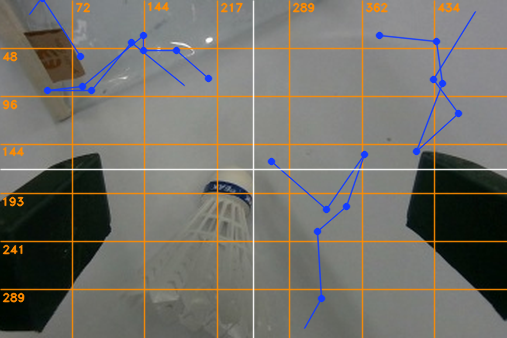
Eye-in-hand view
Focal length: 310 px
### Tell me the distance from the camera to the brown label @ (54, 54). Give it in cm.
15.7 cm from the camera.

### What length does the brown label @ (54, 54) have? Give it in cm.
Roughly 2.9 cm.

